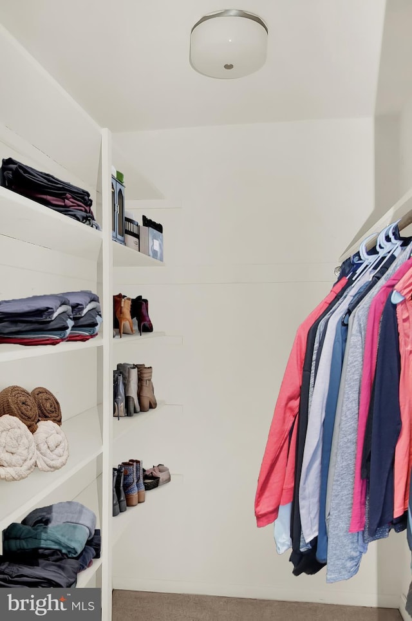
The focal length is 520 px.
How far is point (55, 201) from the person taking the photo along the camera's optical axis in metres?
1.52

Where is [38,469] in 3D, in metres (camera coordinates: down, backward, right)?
(0.44, -1.46, -0.47)

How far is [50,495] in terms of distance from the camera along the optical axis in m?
1.98

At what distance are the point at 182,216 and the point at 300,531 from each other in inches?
71.2

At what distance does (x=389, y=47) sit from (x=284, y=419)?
143 centimetres

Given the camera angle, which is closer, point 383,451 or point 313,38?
point 383,451

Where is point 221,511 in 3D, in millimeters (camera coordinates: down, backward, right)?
(1047, -2730, 79)

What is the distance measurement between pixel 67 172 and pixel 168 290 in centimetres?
91

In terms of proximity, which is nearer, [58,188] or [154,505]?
[58,188]

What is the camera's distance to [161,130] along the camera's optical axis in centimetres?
285

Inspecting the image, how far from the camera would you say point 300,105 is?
2.54 m

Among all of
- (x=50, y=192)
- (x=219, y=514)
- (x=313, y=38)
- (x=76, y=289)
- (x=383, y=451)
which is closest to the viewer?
(x=383, y=451)

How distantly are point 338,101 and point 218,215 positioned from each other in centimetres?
80

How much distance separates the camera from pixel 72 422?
2115 mm

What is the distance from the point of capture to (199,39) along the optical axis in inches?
69.8

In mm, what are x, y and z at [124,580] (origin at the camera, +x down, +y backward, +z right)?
(1426, -2768, -431)

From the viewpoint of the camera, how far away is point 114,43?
195 cm

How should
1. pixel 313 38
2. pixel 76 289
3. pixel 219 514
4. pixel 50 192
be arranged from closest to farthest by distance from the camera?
pixel 50 192 → pixel 313 38 → pixel 76 289 → pixel 219 514

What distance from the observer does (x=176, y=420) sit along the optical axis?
2795 millimetres

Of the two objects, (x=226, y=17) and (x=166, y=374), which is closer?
(x=226, y=17)

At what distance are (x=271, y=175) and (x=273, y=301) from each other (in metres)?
0.67

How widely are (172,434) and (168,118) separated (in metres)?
1.66

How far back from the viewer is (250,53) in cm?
180
